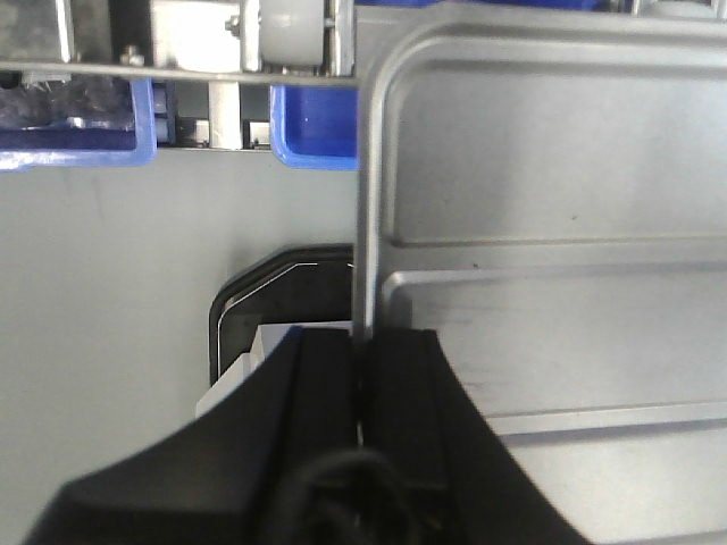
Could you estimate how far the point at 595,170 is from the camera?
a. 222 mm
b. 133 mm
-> b
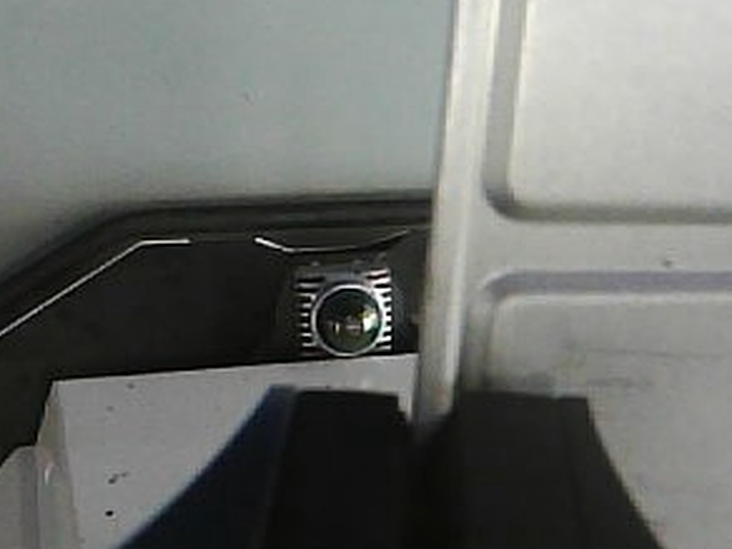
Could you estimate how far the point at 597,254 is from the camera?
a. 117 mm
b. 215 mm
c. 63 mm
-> a
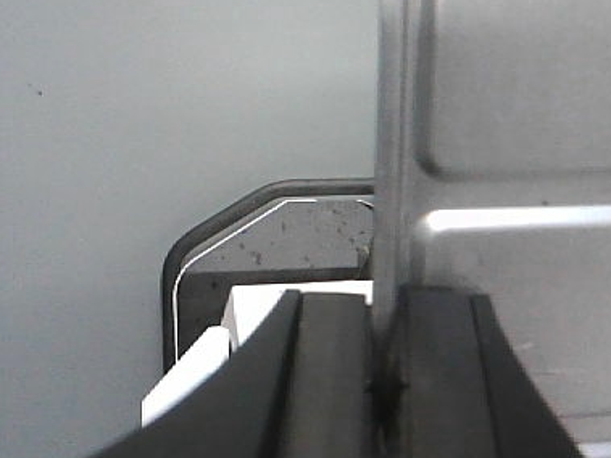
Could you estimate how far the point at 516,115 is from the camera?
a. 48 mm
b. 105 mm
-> b
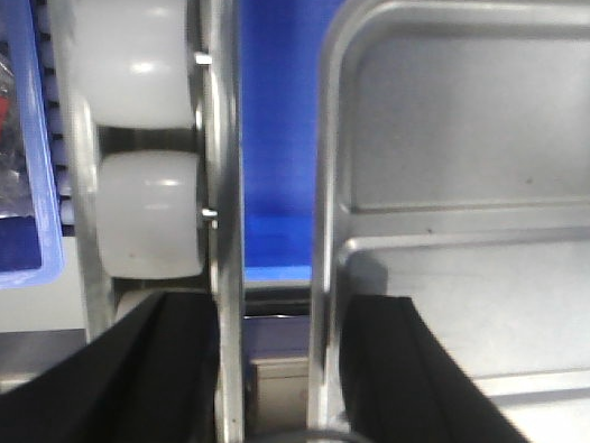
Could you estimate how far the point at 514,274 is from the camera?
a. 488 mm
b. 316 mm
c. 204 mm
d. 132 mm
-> d
